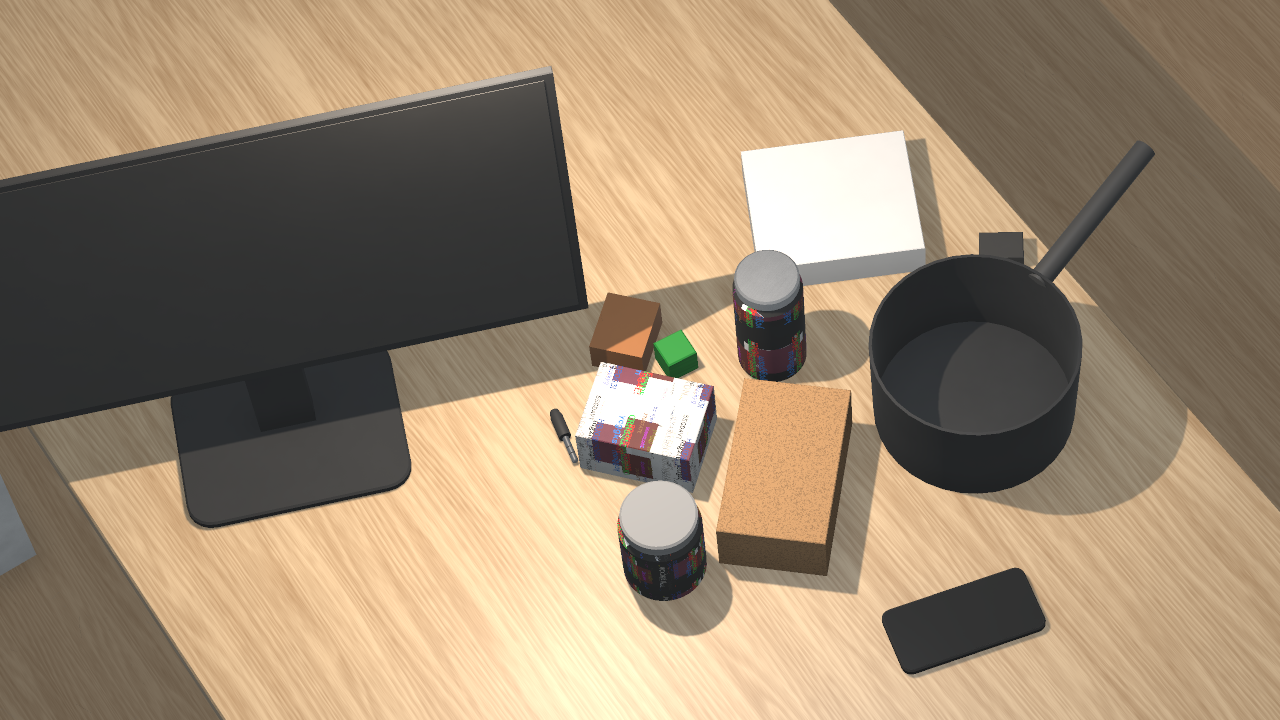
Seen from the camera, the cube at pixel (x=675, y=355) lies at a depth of 11.3 feet.
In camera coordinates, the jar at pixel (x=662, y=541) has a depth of 10.7 feet.
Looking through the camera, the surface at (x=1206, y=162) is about 15.3 feet away.
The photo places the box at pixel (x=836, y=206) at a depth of 11.5 feet.
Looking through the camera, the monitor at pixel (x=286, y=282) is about 10.6 feet away.
